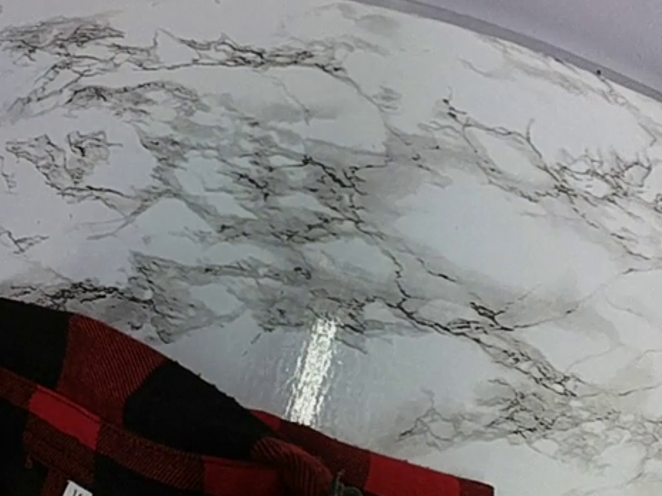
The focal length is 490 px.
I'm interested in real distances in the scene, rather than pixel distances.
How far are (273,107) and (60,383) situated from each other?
0.180m

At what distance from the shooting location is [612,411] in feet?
0.693

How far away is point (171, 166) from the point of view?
24.0 centimetres

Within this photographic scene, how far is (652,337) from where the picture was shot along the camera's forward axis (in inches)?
9.00

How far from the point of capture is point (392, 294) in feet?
0.735

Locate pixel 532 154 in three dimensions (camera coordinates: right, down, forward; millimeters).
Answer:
(116, -54, 264)

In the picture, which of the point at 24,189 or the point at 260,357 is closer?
the point at 260,357

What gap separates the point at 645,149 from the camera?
0.278 m

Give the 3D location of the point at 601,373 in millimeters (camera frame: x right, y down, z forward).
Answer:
(139, 62, 219)

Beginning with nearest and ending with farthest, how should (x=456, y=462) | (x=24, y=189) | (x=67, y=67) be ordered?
(x=456, y=462) < (x=24, y=189) < (x=67, y=67)

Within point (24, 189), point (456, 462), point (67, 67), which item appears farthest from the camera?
point (67, 67)

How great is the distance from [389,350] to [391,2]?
0.756ft

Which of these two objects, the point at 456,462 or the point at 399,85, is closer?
the point at 456,462

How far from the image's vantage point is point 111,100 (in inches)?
9.98

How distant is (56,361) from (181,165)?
0.129 metres

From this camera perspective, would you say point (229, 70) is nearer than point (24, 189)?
No

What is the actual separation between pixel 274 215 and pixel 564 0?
24.5cm

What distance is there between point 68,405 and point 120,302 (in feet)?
0.266

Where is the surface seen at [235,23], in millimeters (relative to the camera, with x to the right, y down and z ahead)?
(-58, -142, 283)

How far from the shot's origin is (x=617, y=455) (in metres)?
0.203

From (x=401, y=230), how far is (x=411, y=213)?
1.1 centimetres

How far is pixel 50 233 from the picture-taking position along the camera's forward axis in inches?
8.67

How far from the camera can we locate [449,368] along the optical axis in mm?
213
